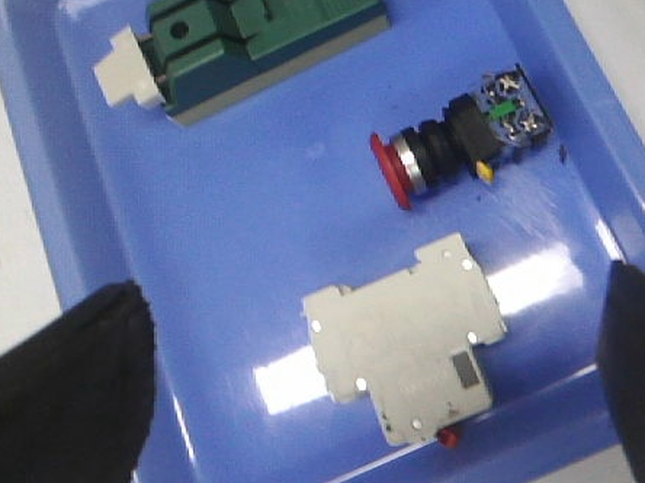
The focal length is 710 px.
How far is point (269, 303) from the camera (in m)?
0.34
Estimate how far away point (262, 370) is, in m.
0.33
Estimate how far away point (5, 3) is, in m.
0.38
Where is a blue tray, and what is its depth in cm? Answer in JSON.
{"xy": [244, 211], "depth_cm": 35.2}
